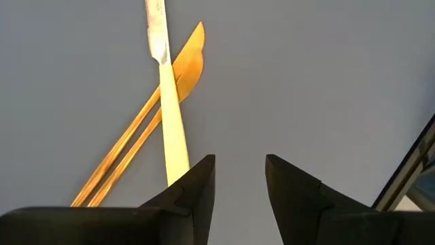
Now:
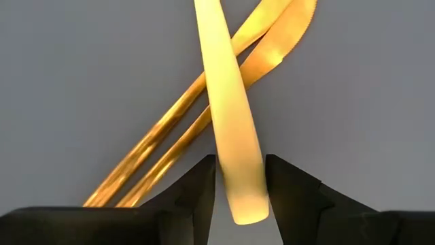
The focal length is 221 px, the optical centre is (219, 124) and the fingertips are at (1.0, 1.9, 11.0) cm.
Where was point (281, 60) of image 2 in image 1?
[193, 88]
